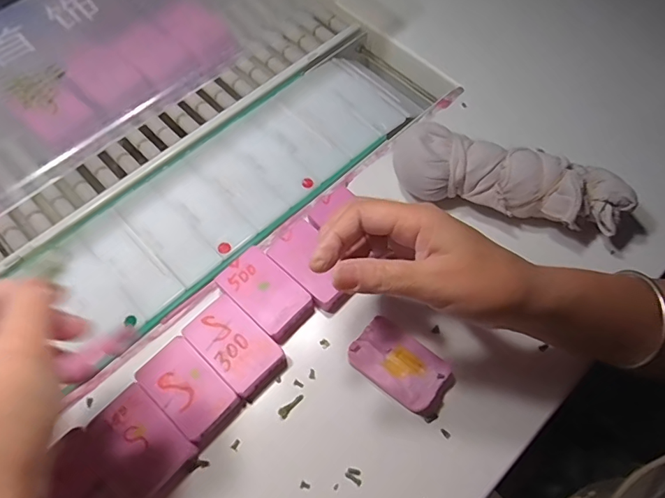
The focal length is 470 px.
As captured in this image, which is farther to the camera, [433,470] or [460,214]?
[460,214]

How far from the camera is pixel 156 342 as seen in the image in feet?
1.208

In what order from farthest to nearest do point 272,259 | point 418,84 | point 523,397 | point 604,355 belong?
point 418,84
point 272,259
point 523,397
point 604,355

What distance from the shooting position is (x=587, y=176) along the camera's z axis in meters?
0.384

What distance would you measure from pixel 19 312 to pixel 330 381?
211mm

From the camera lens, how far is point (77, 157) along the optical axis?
0.469m

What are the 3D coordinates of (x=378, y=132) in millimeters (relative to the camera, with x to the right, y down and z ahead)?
(45, -114, 457)

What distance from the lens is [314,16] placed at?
551mm

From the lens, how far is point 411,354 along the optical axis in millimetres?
359

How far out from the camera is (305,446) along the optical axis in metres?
0.341

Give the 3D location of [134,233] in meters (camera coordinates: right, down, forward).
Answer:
(-0.171, -0.014, 0.415)

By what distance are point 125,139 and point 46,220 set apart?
0.106 metres

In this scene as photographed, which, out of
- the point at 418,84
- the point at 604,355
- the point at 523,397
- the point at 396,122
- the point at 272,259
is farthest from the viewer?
the point at 418,84

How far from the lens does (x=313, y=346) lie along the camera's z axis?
0.374m

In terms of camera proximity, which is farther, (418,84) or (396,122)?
(418,84)

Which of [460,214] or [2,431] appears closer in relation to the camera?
[2,431]

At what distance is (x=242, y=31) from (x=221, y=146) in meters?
0.169

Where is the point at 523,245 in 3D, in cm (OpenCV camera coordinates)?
(17.0, -0.3, 41.3)

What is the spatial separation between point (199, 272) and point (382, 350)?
0.539 ft

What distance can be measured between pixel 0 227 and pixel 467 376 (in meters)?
0.427

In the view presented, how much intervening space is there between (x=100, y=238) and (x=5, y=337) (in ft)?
0.708

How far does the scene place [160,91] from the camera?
472mm

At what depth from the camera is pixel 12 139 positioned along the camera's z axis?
17.15 inches
